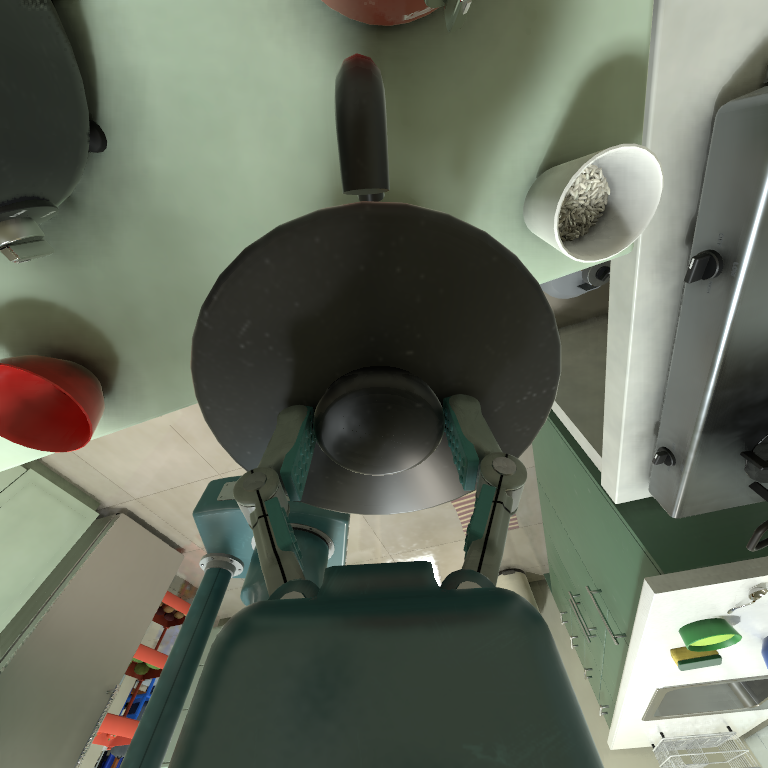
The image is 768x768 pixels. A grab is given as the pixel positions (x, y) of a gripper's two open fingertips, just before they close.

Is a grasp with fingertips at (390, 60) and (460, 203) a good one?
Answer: No

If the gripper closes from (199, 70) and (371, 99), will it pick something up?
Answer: No

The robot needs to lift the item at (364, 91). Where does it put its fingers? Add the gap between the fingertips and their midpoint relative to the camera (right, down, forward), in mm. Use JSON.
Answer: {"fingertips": [[313, 135], [413, 130]], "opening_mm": 40, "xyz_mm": [-8, -101, 123]}

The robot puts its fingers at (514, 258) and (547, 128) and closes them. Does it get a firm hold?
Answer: No

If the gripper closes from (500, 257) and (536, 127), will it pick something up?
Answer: No

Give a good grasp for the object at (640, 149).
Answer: [[539, 257], [581, 138]]

